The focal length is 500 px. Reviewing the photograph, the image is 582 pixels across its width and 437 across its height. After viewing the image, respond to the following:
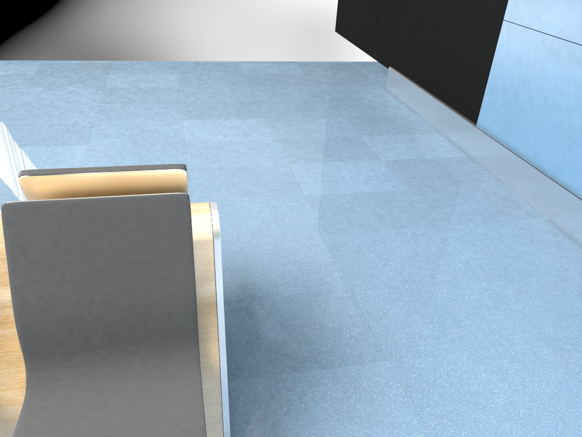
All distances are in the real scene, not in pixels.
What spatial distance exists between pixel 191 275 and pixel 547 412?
4.89 feet

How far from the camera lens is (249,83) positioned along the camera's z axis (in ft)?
18.1

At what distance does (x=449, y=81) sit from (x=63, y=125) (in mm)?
3609

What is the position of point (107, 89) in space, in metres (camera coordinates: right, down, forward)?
(-1.84, -1.30, 5.06)

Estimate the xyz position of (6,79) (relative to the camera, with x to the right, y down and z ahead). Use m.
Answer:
(-2.89, -1.41, 5.13)

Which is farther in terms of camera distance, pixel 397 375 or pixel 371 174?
pixel 371 174

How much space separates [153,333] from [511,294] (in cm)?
187

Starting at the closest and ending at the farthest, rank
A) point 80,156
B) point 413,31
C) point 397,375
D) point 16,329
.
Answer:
point 16,329, point 397,375, point 80,156, point 413,31

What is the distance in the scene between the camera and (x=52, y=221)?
1360 mm

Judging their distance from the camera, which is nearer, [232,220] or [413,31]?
[232,220]

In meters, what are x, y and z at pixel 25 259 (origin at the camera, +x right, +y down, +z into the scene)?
(-0.72, 0.11, 1.36)

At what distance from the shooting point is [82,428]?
4.37 feet

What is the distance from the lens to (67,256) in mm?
1382

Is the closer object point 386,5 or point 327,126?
point 327,126

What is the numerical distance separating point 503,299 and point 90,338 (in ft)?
6.47

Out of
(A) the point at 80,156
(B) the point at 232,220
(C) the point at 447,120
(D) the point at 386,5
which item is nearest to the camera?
(B) the point at 232,220

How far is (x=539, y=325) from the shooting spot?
238 cm

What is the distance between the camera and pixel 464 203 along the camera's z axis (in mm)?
3390

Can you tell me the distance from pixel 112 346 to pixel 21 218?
0.44 meters

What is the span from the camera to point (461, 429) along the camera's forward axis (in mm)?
1861

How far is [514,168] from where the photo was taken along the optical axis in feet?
11.7

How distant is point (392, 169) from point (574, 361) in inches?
76.0

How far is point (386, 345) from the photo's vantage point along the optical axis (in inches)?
86.9
